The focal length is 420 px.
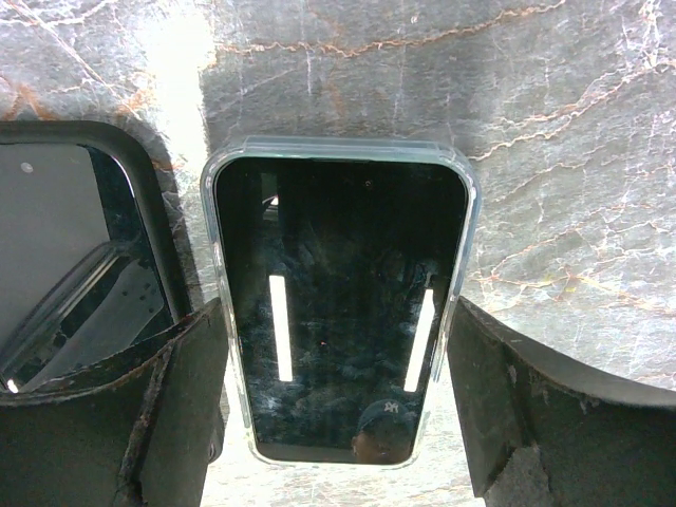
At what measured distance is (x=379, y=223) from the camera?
0.116 metres

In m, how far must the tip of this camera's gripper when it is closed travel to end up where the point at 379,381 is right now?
0.031

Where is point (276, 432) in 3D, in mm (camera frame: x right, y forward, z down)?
(-27, 165, 71)

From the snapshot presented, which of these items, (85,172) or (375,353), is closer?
(85,172)

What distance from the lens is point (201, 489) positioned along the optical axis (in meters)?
0.114

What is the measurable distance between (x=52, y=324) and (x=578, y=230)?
18.2 centimetres

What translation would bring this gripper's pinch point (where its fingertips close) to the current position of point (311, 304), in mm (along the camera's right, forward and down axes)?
(-9, -17, -3)

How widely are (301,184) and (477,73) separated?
0.188ft

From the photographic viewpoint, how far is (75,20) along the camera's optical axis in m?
0.102

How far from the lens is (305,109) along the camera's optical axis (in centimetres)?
11.6

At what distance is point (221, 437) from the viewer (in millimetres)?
189

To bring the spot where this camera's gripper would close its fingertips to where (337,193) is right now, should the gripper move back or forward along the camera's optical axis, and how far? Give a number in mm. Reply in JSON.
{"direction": "back", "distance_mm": 38}

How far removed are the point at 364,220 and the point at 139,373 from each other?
0.066 metres

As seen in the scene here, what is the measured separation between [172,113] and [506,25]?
0.093 meters

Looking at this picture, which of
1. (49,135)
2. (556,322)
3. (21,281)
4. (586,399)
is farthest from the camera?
(556,322)

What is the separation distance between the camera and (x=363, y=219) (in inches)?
4.55

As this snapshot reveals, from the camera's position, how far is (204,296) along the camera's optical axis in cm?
14.8

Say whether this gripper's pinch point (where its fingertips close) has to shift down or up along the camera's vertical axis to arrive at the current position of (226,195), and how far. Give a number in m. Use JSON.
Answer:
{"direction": "up", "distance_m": 0.035}

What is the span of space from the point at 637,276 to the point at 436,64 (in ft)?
0.363

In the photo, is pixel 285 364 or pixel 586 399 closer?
pixel 586 399

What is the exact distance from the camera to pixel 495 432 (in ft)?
0.312

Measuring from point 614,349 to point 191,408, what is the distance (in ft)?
0.545

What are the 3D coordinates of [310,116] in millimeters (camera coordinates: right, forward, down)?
(-10, 117, -39)

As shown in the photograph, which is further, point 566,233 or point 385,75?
point 566,233

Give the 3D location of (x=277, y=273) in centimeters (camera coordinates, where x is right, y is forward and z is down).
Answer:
(-2.0, 12.6, 0.5)

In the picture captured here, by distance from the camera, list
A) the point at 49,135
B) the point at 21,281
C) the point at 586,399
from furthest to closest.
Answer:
the point at 21,281 > the point at 49,135 > the point at 586,399

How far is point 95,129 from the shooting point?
0.357ft
